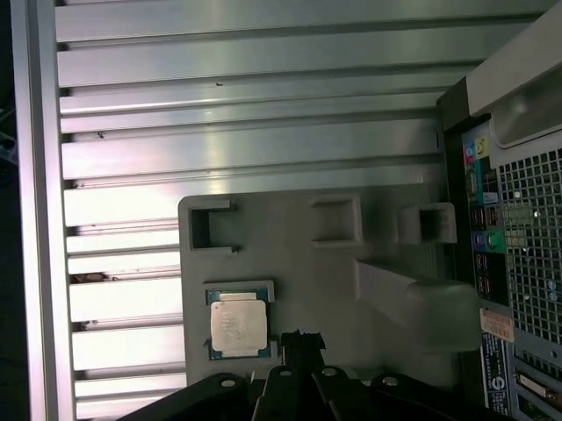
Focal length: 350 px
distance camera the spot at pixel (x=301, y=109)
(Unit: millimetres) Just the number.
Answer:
296
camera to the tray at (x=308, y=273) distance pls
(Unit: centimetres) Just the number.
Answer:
28.4
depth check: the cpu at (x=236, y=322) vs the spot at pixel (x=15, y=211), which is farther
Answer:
spot at pixel (x=15, y=211)
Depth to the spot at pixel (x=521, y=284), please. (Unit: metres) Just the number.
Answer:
0.224
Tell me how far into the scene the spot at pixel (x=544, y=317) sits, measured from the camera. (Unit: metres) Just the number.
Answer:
0.207
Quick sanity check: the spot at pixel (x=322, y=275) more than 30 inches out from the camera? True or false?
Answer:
false
